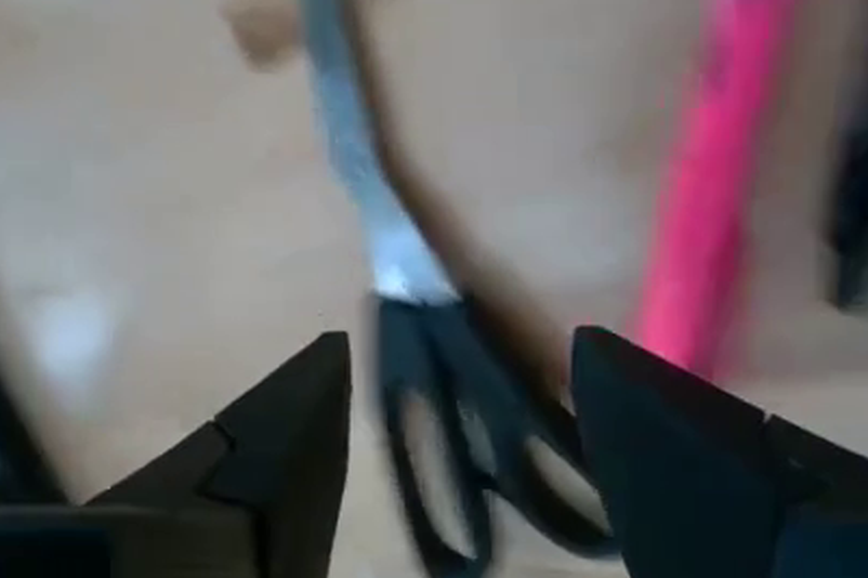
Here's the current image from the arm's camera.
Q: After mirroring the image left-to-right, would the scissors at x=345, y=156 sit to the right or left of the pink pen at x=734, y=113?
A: right
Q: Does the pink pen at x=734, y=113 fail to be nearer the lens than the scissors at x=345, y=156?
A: no
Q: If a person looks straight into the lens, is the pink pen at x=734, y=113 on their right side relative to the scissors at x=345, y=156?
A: no
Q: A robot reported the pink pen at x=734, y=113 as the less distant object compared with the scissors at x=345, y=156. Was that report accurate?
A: yes
